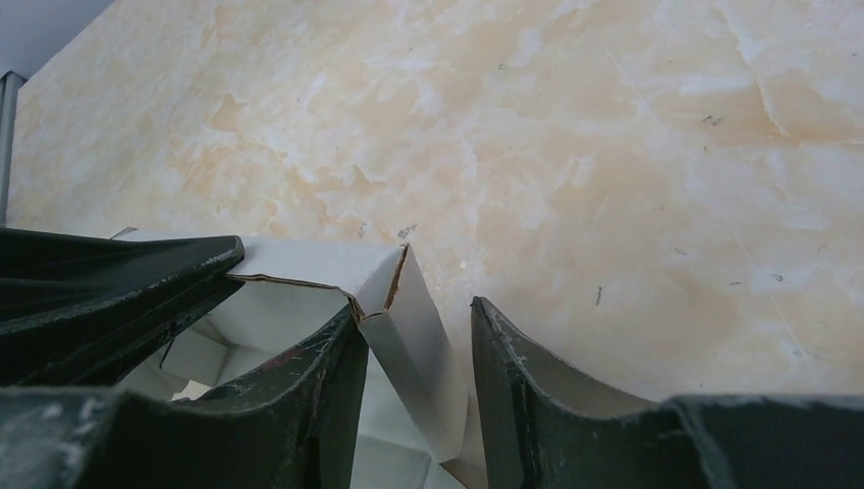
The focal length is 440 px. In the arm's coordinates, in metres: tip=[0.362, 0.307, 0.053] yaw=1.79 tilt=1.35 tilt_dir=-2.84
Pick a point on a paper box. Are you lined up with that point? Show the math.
Paper box: pixel (304, 277)
Where the gripper would land if it went straight down: (420, 308)
Error right in the picture ≈ -0.016 m
Error up in the picture ≈ -0.003 m
Picture right, in the arm's axes = (cos(yaw), sin(yaw)) = (cos(1.79), sin(1.79)) = (-0.217, 0.976)
Picture up, in the arm's axes = (-sin(yaw), cos(yaw)) = (-0.976, -0.217)
Move = error right × picture right + error up × picture up = -0.016 × (-0.217, 0.976) + (-0.003) × (-0.976, -0.217) = (0.006, -0.015) m
Target = tip + move = (0.362, 0.307) + (0.006, -0.015) = (0.368, 0.292) m
Distance to move = √(0.006² + (-0.015)²) = 0.016 m
Lined up (within 0.02 m)? 0.016 < 0.02, so yes
